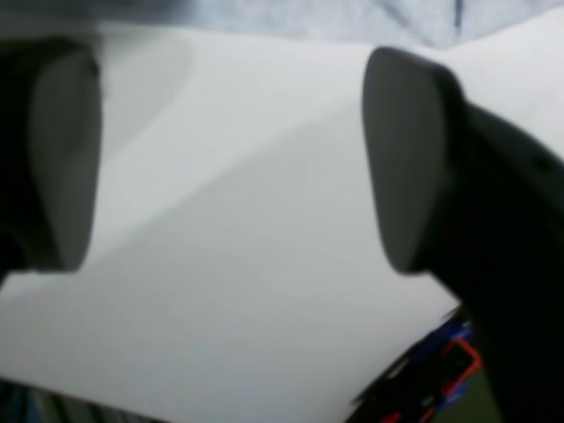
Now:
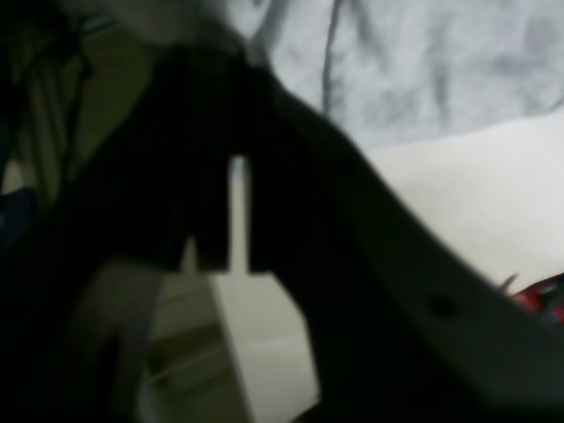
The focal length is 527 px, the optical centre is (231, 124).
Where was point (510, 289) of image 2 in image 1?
hidden
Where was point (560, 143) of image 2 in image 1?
[527, 69]
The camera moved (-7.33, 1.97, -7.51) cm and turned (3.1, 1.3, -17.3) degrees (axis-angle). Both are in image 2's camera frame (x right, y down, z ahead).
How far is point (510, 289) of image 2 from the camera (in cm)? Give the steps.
Match in image 1: hidden, so can't triangulate
Depth ~ 62.1 cm
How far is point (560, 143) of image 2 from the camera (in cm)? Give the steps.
Match in image 1: (527, 69)
Lens distortion: small
With the camera's turn undone = (527, 69) rotated by (-3.1, -1.3, 17.3) degrees = (510, 185)
Shift in x = 510 - 560 = -50 px
Pixels from centre = 510 - 231 = 279 px
Depth = (focal length * move right - pixels from centre * move ahead) / shift = (527 * (-7.33) - 279 * (-7.51)) / (-50) = (-3862.91 - (-2095.29)) / (-50) = -1767.62 / (-50) = 35.4 cm
